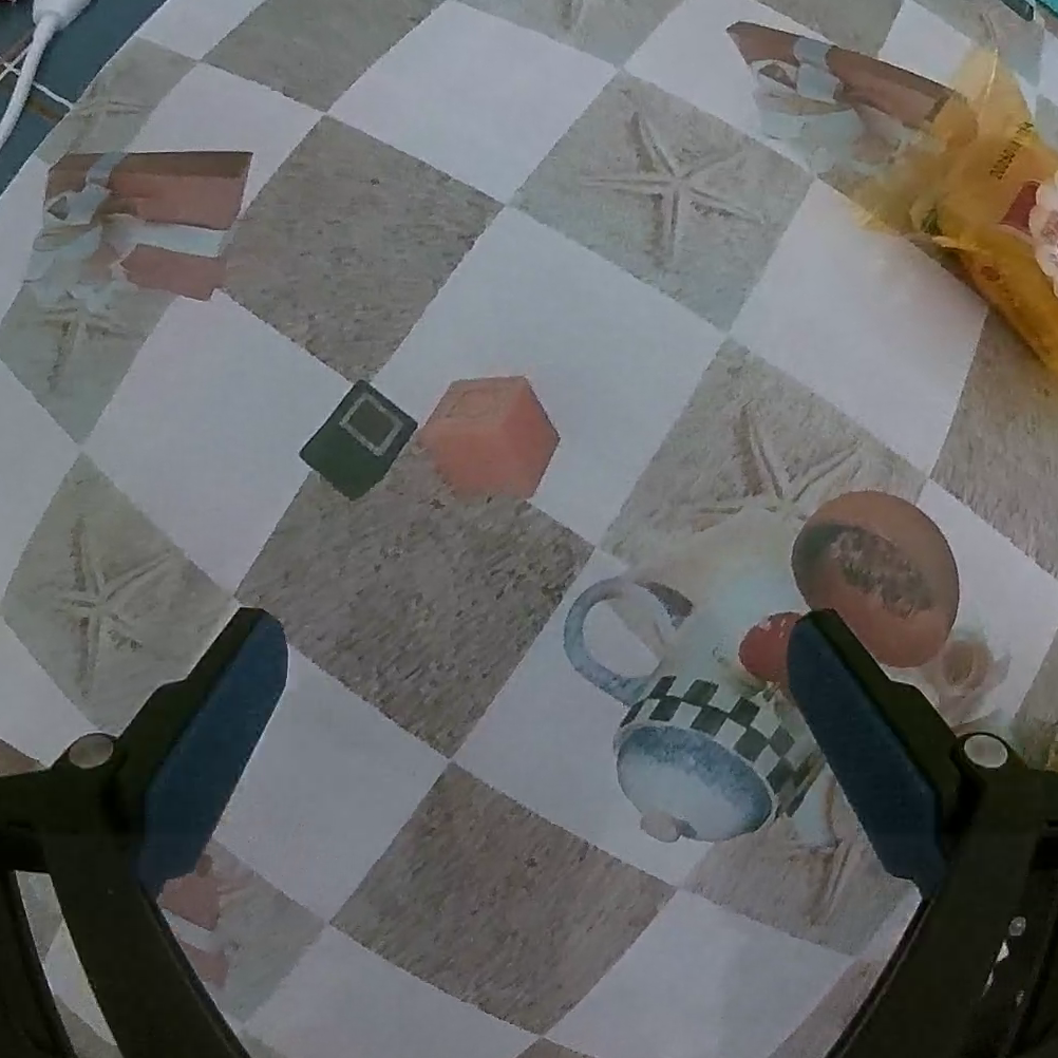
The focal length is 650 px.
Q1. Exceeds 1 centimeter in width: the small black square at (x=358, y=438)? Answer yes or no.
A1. Yes.

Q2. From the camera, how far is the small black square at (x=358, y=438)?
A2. 0.155 meters.

